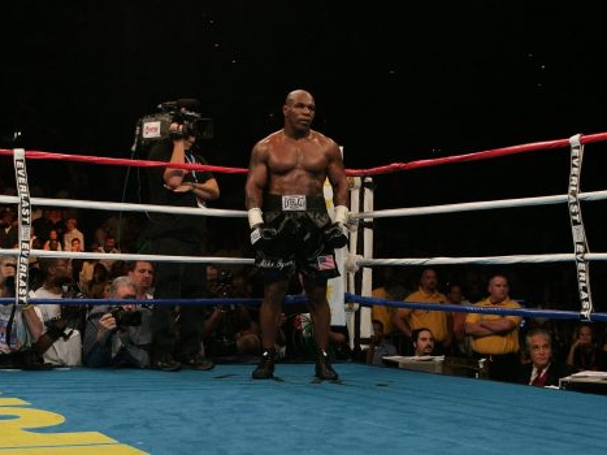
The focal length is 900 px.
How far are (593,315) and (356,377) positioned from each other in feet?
3.41

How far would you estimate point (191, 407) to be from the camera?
98.3 inches

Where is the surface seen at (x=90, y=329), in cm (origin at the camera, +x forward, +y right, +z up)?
(383, -91, -43)

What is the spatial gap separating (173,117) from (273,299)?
0.94 metres

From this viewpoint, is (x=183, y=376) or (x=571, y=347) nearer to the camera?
(x=183, y=376)

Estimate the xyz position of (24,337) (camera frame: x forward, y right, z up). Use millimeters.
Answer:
(3754, -1165, -458)

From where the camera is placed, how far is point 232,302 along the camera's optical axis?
3.77 metres

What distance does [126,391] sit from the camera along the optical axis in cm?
287

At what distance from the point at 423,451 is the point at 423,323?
165 inches

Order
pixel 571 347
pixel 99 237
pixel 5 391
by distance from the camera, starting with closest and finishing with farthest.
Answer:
pixel 5 391
pixel 571 347
pixel 99 237

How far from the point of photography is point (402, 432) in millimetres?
2151

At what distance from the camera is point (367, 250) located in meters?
4.07

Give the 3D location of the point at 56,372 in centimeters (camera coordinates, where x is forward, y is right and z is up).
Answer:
(355, -97, -57)

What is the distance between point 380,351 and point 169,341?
1840 mm

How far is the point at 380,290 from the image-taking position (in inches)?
264

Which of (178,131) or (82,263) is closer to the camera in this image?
(178,131)

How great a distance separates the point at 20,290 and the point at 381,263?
1.47 metres

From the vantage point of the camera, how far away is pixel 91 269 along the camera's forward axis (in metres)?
7.81

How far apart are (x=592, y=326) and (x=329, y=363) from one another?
13.9ft

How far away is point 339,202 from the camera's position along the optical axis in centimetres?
351

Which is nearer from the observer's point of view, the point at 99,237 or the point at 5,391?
the point at 5,391

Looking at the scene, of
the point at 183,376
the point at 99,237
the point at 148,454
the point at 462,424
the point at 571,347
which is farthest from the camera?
the point at 99,237

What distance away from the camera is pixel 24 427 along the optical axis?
2067 millimetres
